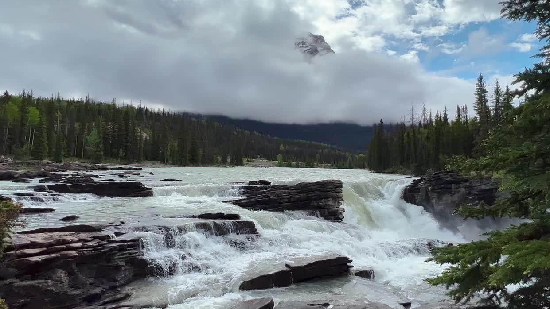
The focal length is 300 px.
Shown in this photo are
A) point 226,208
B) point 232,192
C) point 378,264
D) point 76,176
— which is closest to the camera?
point 378,264

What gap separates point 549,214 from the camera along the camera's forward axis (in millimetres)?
4838

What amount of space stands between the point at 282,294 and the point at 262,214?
35.2 feet

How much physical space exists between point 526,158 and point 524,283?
6.11 ft

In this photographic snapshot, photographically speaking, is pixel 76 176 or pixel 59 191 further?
pixel 76 176

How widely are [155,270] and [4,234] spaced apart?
23.6 ft

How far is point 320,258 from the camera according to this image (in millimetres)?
14788

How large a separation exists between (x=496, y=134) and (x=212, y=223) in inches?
590

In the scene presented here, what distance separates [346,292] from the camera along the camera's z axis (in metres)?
12.7

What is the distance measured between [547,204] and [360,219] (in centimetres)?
2520

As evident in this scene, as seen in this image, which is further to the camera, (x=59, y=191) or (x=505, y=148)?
(x=59, y=191)

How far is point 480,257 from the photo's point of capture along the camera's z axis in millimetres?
4731

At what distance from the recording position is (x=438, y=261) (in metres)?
5.22

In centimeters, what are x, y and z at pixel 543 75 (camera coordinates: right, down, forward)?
(426, -125, 482)

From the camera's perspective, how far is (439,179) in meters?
35.4

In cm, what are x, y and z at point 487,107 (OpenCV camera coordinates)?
(5042, -1110, 7215)

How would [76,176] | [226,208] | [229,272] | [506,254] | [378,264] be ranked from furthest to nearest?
[76,176] → [226,208] → [378,264] → [229,272] → [506,254]

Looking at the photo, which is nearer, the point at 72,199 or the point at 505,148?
the point at 505,148

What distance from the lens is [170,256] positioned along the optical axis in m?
14.4

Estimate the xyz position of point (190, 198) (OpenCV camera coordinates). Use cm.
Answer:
(-762, 397, 2751)

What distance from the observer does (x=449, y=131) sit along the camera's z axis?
70.0 metres

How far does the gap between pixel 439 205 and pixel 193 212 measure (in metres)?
28.2

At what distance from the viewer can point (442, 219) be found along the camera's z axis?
3401cm
